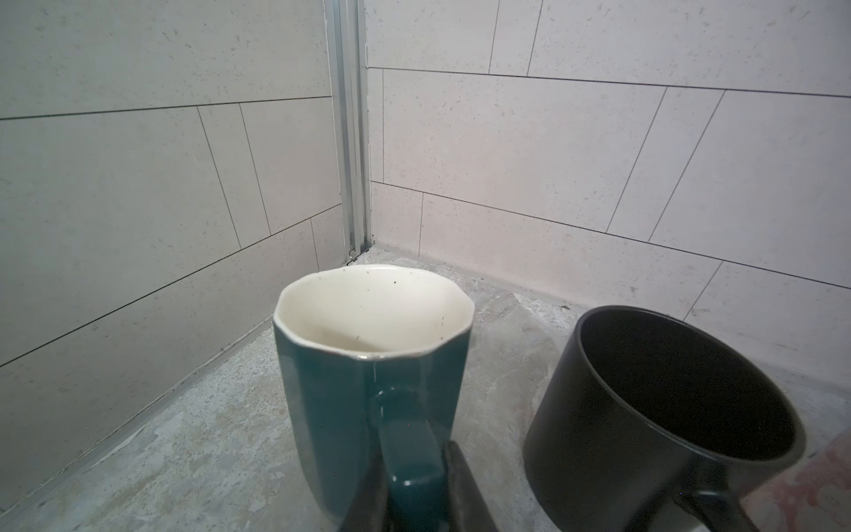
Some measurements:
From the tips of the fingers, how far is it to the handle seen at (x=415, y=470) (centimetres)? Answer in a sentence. The distance from the fingertips to the handle seen at (x=415, y=470) is 2.7 cm.
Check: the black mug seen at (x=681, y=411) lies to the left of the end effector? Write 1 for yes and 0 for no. 0
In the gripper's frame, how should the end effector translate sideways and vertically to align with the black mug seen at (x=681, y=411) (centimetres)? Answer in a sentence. The in-plane displacement from the gripper axis to the black mug seen at (x=681, y=411) amounts to 14.8 cm to the right and 4.2 cm down.
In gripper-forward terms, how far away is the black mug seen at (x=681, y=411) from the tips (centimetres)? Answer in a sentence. Along the tool axis, the black mug seen at (x=681, y=411) sits beyond the tool tip by 5.1 cm.
